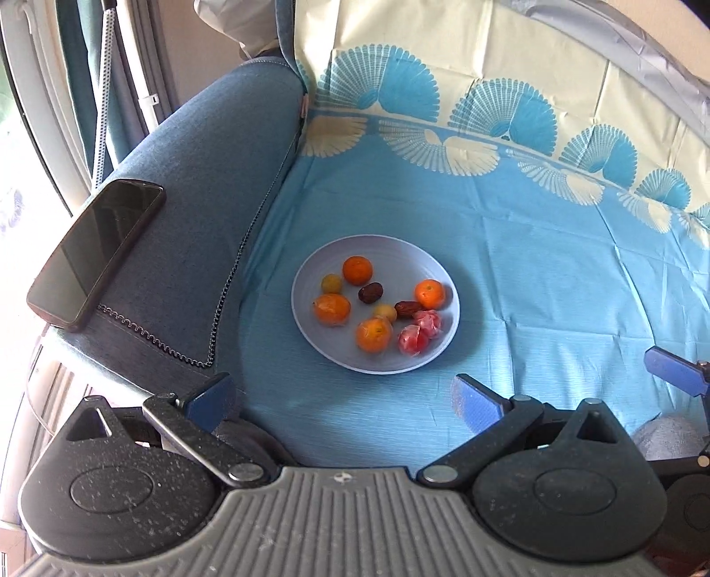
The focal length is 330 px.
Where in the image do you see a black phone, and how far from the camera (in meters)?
[96,251], 0.220 meters

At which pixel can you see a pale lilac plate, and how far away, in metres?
(413,262), 0.425 metres

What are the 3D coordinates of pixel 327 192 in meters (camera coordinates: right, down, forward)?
(-0.031, -0.170, 0.527)

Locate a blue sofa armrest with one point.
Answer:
(195, 187)

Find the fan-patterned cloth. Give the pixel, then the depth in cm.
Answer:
(510,249), 47.2 cm

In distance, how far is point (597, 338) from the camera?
0.376 metres

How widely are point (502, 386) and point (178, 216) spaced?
1.279 feet

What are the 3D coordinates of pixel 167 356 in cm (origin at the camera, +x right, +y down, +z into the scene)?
(-14.6, 5.0, 24.1)

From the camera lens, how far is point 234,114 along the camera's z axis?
0.409 metres

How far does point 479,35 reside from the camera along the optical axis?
1.562 ft

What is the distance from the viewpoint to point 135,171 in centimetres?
29.1

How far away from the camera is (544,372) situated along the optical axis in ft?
1.147

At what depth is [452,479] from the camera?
58 millimetres

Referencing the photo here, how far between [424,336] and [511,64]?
2.024 ft

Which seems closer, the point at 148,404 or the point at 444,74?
the point at 148,404

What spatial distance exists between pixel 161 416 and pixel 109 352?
0.177 m

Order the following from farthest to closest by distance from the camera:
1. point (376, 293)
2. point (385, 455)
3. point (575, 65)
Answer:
point (575, 65), point (376, 293), point (385, 455)

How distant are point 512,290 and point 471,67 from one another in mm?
480

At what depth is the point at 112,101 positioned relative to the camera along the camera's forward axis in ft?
1.772

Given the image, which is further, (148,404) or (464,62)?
(464,62)

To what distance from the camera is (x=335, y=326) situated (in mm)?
371
